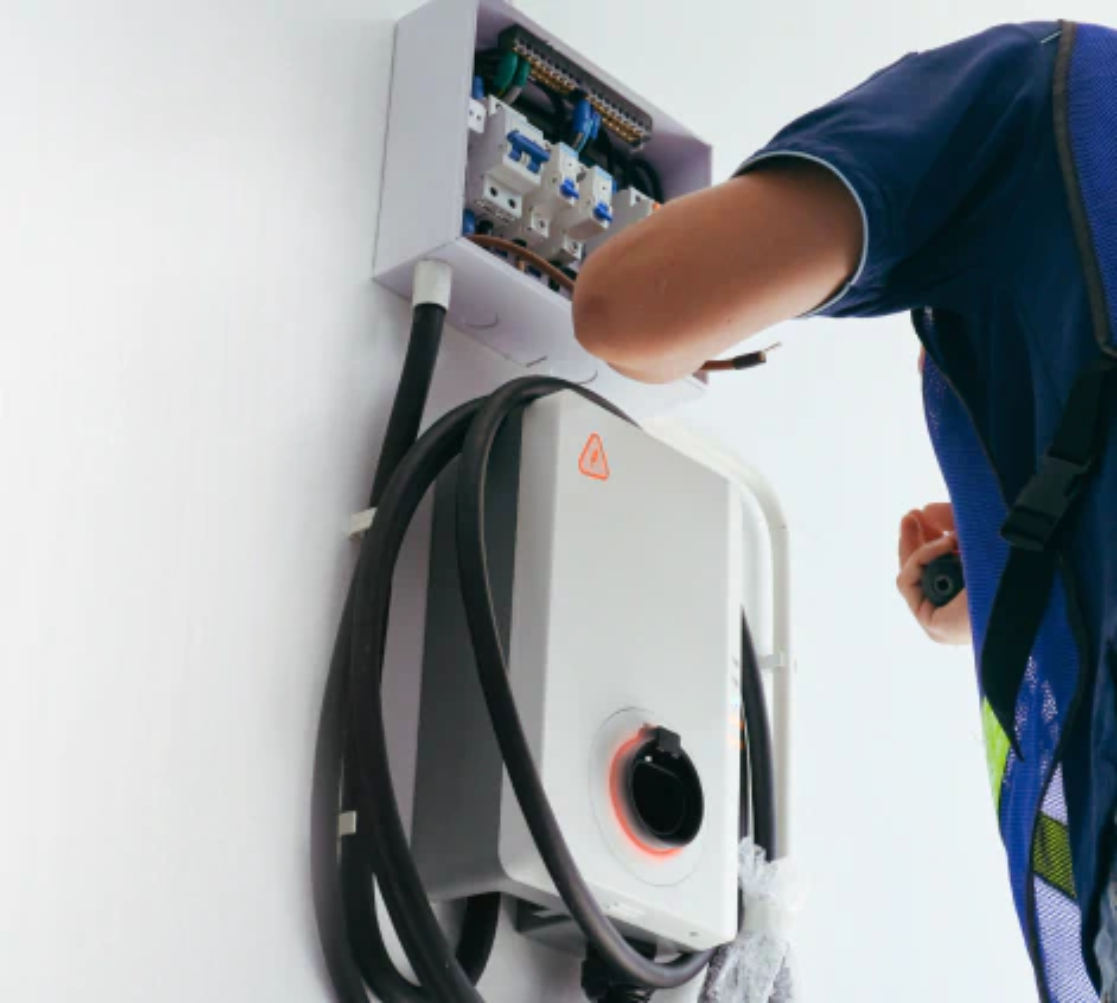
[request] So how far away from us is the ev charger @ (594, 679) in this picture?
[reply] Along the camera's viewing axis, the ev charger @ (594, 679) is 166.2 cm out.
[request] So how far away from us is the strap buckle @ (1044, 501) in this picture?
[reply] Along the camera's viewing axis, the strap buckle @ (1044, 501) is 122.9 cm out.
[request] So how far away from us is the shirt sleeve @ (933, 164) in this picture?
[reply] Along the camera's viewing axis, the shirt sleeve @ (933, 164) is 127.2 cm out.
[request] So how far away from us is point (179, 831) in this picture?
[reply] Along the camera's viewing axis, point (179, 831) is 152.8 cm out.
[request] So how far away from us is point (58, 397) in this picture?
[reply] Along the camera's viewing axis, point (58, 397) is 155.3 cm out.
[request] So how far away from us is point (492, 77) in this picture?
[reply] Along the camera's viewing axis, point (492, 77) is 186.8 cm out.
